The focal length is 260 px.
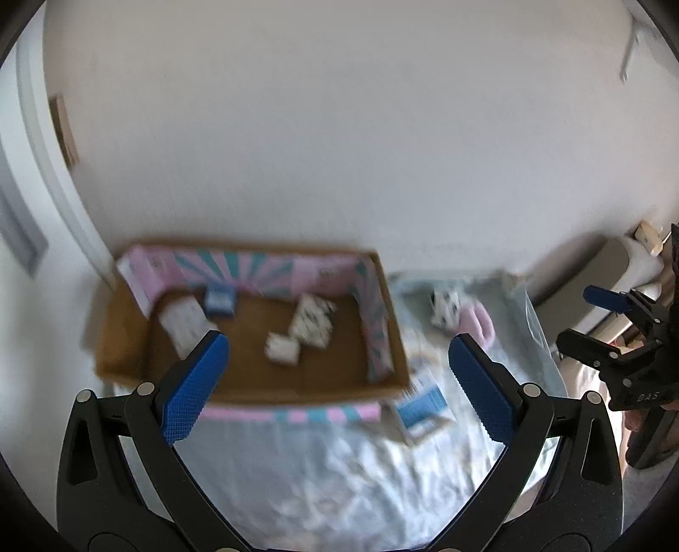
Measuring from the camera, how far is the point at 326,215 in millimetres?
276

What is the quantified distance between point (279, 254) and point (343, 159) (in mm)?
132

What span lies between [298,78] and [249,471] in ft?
1.33

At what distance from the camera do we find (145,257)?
0.25 meters

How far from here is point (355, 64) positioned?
0.15 meters

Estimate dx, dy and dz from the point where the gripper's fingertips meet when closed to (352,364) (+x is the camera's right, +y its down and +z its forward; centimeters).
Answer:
(2.1, 8.4, 21.1)

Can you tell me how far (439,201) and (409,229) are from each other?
2.09 inches

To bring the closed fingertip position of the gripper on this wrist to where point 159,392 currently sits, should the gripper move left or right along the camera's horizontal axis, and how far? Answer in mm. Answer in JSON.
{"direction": "left", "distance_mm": 56}

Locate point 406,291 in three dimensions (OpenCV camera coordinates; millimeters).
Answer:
(115, 24, 422)

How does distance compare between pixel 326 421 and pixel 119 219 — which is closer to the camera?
pixel 119 219

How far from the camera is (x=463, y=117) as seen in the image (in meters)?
0.19

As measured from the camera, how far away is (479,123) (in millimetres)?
198

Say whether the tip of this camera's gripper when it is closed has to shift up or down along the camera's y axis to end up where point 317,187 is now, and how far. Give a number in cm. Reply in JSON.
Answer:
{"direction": "up", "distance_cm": 12.2}

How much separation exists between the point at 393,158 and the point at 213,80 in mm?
176

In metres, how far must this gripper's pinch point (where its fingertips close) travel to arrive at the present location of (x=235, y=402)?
0.14

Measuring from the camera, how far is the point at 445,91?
0.17 m

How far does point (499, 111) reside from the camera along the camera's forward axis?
18.4cm

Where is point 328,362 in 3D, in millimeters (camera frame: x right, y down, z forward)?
(-12, 115, 338)

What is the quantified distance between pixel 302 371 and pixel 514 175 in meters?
0.37

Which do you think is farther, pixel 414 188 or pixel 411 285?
pixel 411 285

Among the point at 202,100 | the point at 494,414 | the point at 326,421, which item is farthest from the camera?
the point at 326,421

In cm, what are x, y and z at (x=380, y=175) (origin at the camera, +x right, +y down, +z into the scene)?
(4.2, -10.0, 24.4)

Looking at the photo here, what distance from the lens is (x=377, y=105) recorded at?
0.18m

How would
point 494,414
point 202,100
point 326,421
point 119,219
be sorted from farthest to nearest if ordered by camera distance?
1. point 326,421
2. point 119,219
3. point 202,100
4. point 494,414

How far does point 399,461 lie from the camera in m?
0.30

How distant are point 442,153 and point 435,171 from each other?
2.3 cm
